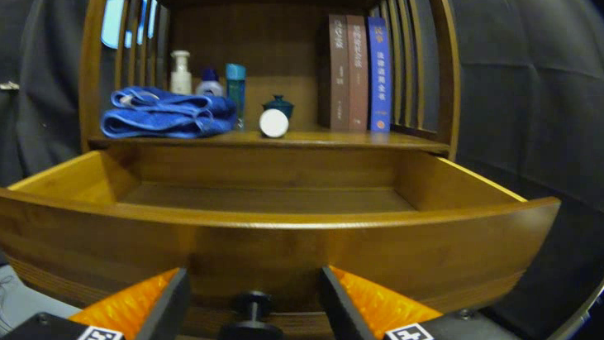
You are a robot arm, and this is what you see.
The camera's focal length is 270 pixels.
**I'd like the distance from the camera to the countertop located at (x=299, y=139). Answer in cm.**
35.3 centimeters

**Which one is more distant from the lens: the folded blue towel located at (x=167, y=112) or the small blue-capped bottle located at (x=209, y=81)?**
the small blue-capped bottle

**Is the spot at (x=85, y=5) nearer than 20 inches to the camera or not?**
no

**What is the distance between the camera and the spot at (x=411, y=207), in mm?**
391 millimeters

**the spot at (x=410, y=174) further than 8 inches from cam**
yes

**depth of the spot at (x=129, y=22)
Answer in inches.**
14.9 inches

